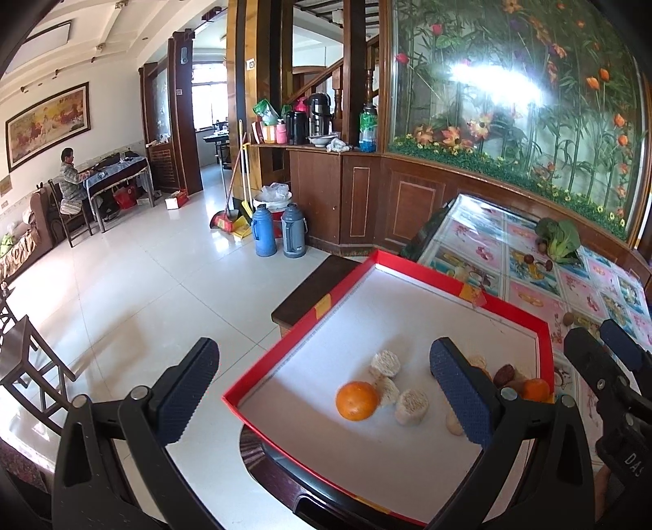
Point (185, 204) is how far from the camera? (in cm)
271.2 centimeters
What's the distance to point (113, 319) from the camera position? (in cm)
115.2 centimeters
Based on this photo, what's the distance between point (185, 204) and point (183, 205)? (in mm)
37 millimeters
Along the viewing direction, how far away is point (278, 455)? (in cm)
15.0 centimeters
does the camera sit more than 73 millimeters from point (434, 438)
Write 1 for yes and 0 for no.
1
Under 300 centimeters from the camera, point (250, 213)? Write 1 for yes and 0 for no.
1
